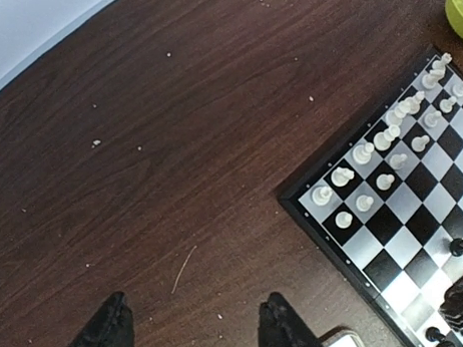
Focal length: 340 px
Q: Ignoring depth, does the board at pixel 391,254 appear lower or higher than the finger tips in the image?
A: higher
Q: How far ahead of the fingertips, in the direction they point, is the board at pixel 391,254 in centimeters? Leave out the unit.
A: 14.4
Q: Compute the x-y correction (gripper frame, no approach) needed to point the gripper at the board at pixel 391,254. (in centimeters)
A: 19.2 right, 13.5 down
